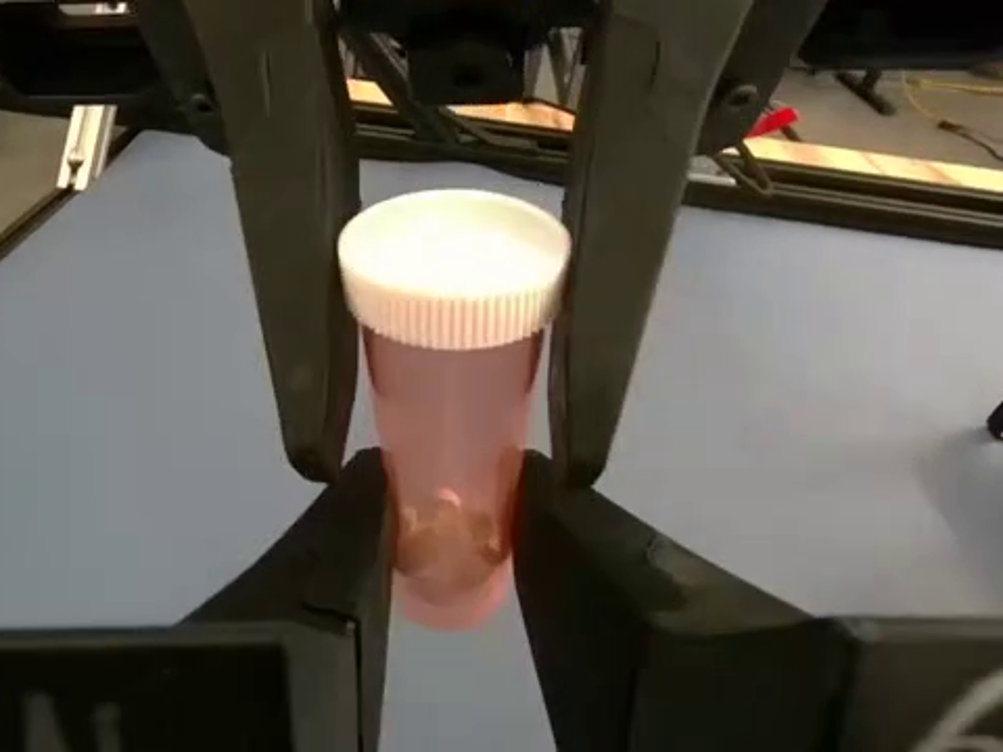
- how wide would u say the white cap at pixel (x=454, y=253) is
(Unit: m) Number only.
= 0.023
